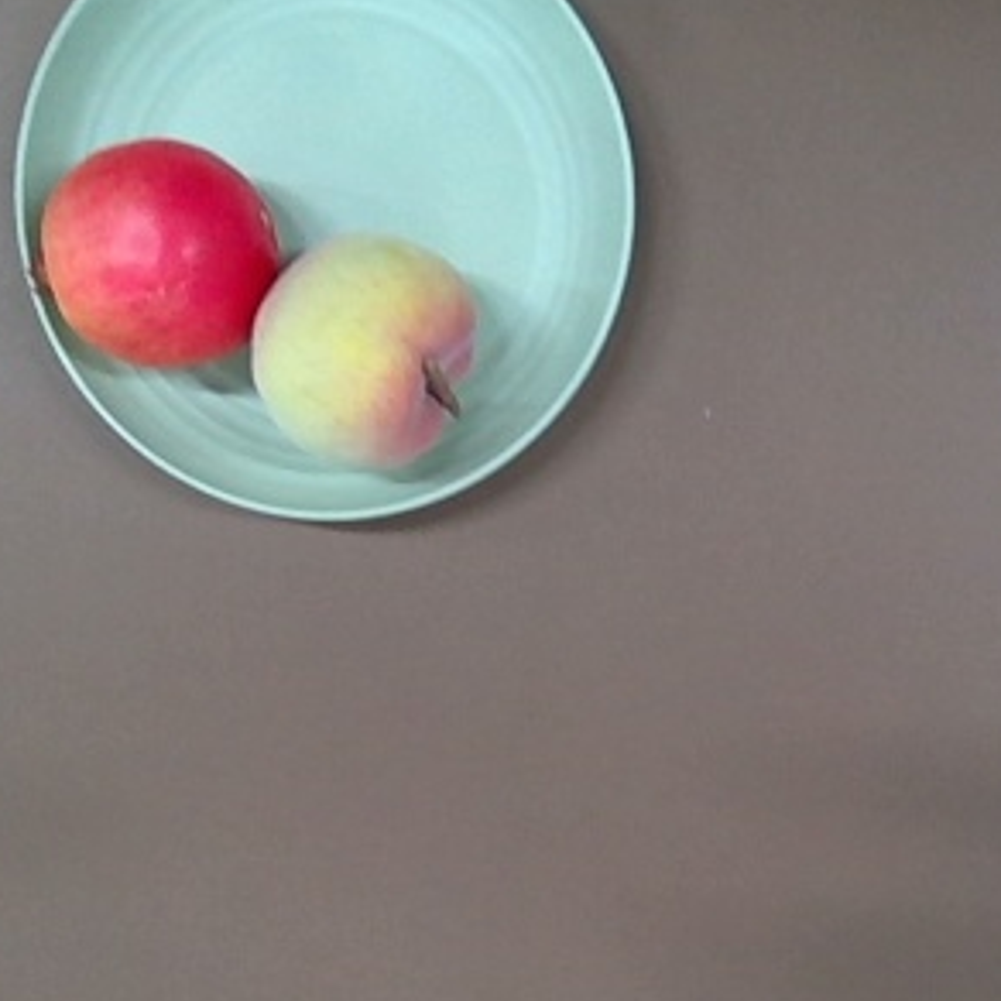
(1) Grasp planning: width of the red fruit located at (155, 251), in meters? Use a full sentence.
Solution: Measured across, the red fruit located at (155, 251) comes to 0.077 m.
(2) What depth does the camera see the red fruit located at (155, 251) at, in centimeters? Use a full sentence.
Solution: The z-distance from the camera to the red fruit located at (155, 251) is 44.0 cm.
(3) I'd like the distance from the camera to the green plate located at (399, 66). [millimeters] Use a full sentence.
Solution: The distance between the lens and the green plate located at (399, 66) is 492 mm.
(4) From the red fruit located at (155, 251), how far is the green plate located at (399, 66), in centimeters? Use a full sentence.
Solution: The green plate located at (399, 66) lies at a distance from the red fruit located at (155, 251) of about 12.4 cm.
